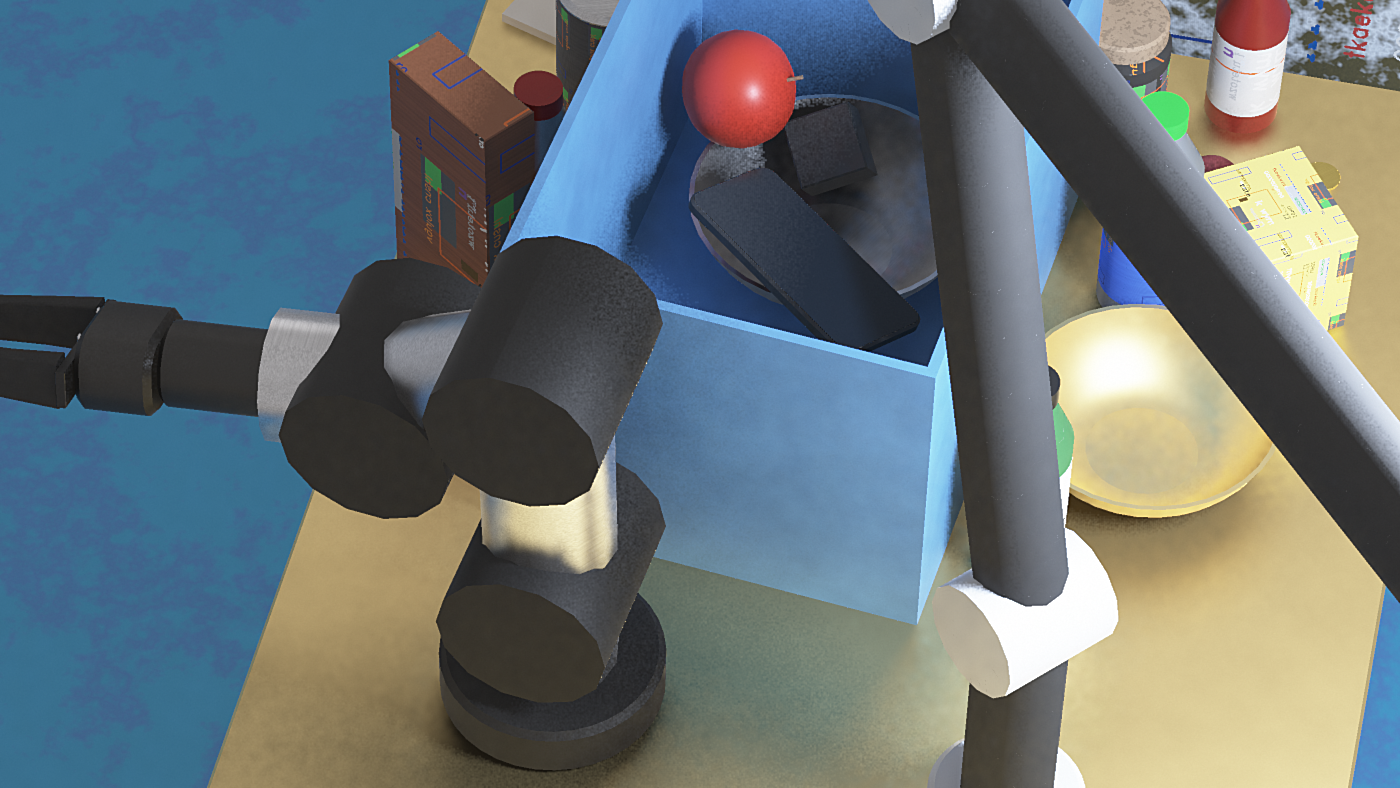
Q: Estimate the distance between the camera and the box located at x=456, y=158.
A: 305 centimeters
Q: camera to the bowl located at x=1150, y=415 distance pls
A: 310 centimeters
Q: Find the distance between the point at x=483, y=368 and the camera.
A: 270 centimeters
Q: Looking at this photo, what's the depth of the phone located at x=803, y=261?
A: 308 centimeters
